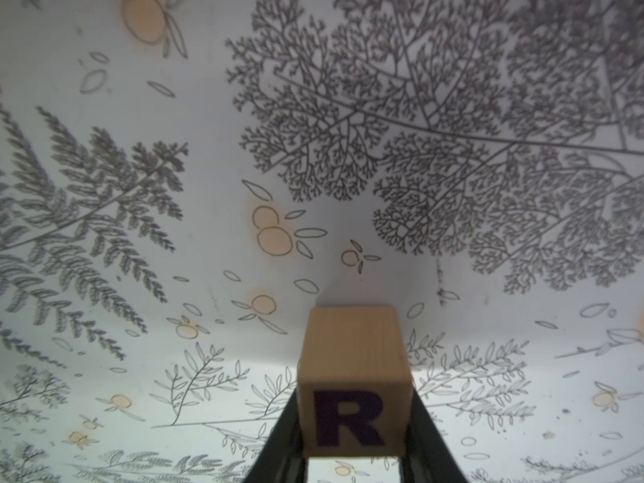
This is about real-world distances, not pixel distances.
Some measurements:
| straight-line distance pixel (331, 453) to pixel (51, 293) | 4.4 in. |
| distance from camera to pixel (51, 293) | 4.3 in. |
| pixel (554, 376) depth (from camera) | 3.7 in. |
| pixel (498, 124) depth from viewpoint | 2.6 in. |
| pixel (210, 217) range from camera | 3.5 in. |
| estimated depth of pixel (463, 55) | 2.4 in. |
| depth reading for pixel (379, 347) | 2.9 in. |
